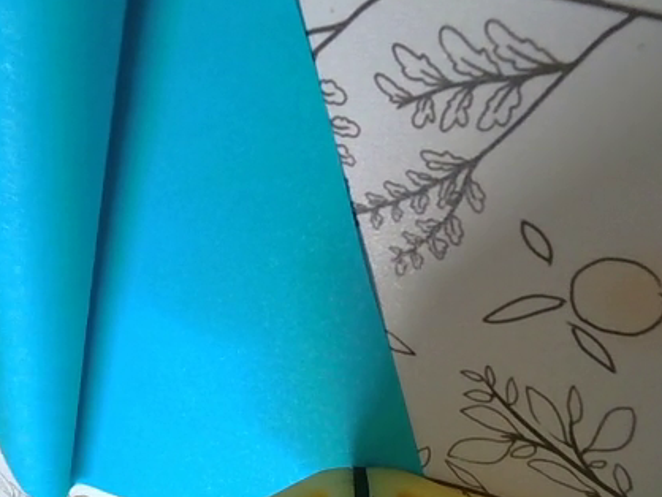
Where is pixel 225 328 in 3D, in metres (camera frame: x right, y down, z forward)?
(-0.015, 0.012, 0.092)

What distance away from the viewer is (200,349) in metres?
0.097

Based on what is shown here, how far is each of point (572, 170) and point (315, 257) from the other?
0.108ft

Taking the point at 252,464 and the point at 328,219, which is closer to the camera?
the point at 328,219

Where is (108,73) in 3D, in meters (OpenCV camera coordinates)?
(-0.027, -0.021, 0.076)

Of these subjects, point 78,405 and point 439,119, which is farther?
point 78,405

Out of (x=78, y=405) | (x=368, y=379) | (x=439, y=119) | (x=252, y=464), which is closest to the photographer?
(x=439, y=119)

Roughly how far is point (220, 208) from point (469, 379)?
3.8cm

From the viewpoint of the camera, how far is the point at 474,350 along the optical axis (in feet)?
0.235

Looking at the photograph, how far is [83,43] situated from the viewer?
7.1 centimetres

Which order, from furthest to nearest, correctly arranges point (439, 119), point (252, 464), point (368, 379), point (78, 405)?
point (78, 405), point (252, 464), point (368, 379), point (439, 119)

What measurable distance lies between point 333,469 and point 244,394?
1.8 centimetres

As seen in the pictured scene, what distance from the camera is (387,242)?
72 mm

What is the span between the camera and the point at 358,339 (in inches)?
3.15

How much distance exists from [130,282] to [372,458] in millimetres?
46

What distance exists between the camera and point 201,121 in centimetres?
7.6

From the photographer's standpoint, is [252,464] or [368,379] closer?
[368,379]

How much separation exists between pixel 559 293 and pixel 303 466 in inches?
2.13

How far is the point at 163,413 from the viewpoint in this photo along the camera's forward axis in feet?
0.366

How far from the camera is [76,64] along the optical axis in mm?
72

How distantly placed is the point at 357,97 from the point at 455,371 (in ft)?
0.113

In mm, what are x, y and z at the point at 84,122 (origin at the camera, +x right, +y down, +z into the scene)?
(-31, -16, 78)

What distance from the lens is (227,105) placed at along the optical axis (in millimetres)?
74
